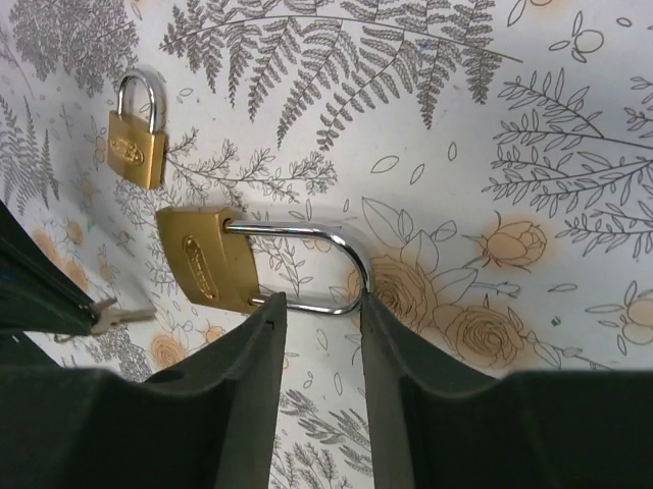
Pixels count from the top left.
the brass padlock at (137, 142) span (centimetres)	5.8
estimated depth of the brass padlock at (137, 142) (centimetres)	20.5
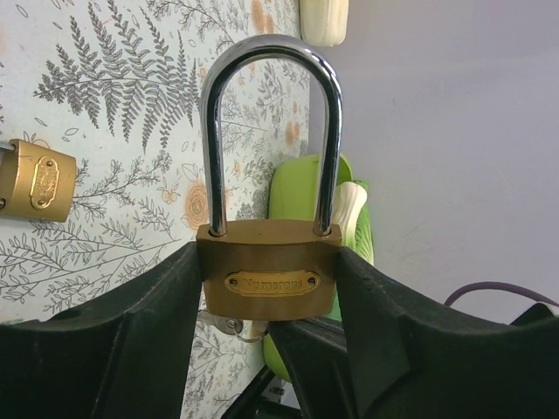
estimated depth of the brass padlock at (268, 270) (centimetres)	13.7
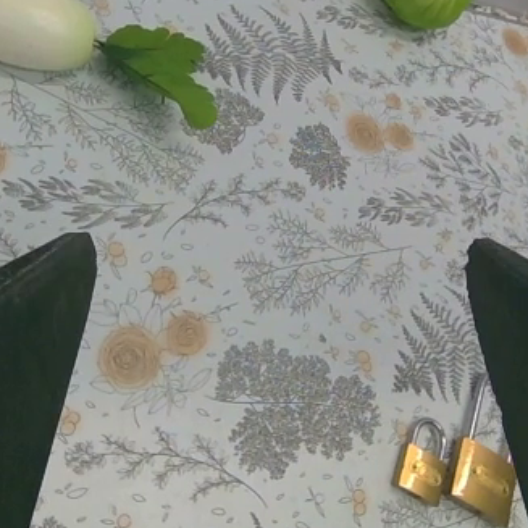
estimated depth of the padlock at (420, 470) (centimetres)	45.1
